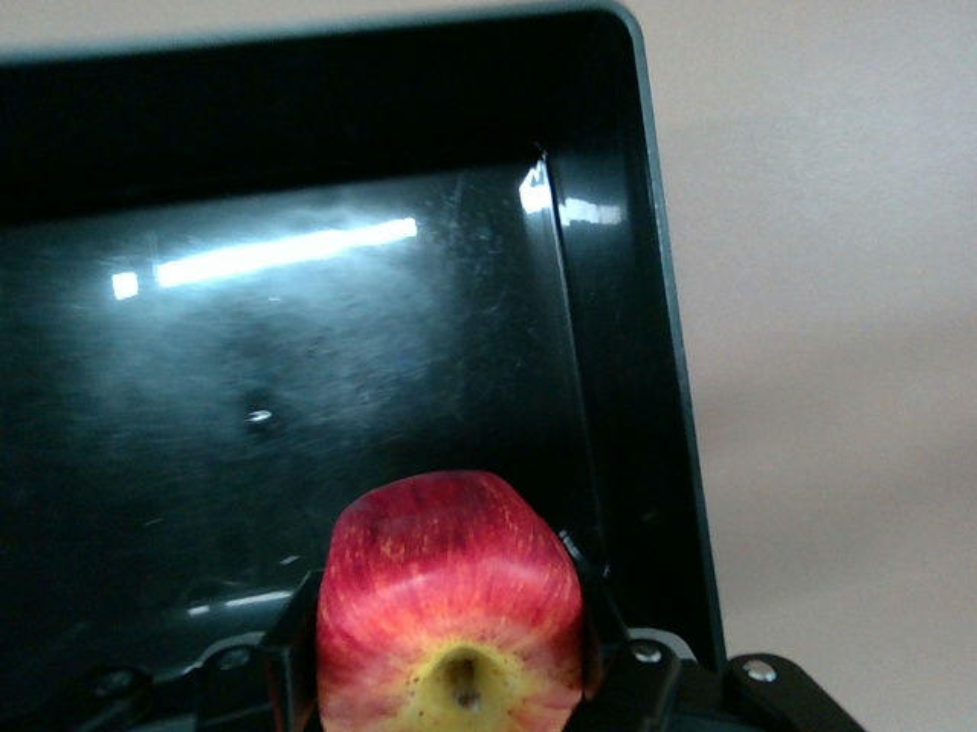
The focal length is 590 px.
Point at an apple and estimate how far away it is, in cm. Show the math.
Position in the image: (449, 618)
Endpoints: (319, 601), (582, 601)
Apparent size = 582 - 319 = 263 px
True size: about 5.9 cm
Depth = focal length * true size / apparent size = 590 * 5.9 / 263 = 13.2 cm
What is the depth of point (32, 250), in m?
0.256
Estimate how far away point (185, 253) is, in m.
0.264
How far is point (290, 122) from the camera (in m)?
0.220
